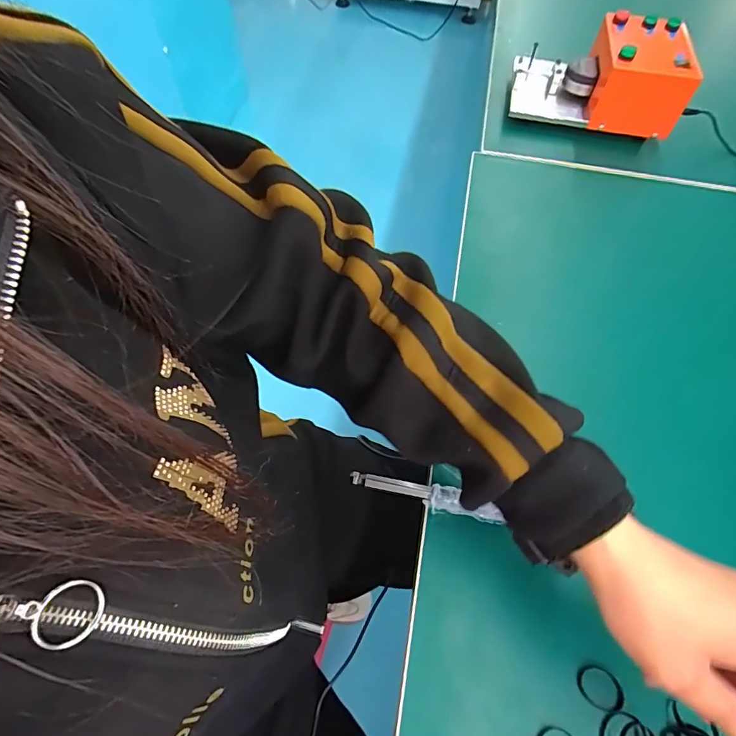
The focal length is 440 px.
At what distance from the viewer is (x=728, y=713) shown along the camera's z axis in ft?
0.68

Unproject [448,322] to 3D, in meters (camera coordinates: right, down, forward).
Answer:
(0.046, -0.026, 0.252)

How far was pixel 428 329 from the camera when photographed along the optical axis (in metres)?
0.25

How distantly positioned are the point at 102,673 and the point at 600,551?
0.22 metres

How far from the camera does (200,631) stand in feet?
0.60

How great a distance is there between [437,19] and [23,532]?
2858 mm

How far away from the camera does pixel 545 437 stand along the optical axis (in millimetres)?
224

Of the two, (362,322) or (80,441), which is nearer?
(80,441)

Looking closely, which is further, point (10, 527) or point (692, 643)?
point (692, 643)

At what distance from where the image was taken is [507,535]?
336mm

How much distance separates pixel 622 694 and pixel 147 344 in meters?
0.35

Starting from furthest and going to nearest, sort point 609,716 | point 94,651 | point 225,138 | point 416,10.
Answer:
point 416,10 > point 609,716 > point 225,138 > point 94,651

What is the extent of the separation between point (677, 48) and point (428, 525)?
0.67 metres

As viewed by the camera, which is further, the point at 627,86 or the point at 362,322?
the point at 627,86

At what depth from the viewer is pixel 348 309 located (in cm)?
25.8

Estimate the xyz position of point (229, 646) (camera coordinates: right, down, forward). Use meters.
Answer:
(-0.061, 0.124, 0.194)

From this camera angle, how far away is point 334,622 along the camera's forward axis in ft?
2.58

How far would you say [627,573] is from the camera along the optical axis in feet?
0.69

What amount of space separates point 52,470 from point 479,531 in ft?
0.95

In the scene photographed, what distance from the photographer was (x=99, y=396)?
14.5cm

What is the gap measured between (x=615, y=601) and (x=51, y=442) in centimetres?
25.0

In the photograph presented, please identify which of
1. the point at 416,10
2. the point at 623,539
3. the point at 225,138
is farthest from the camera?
the point at 416,10

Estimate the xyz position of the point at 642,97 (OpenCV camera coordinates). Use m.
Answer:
(0.344, -0.338, 0.556)
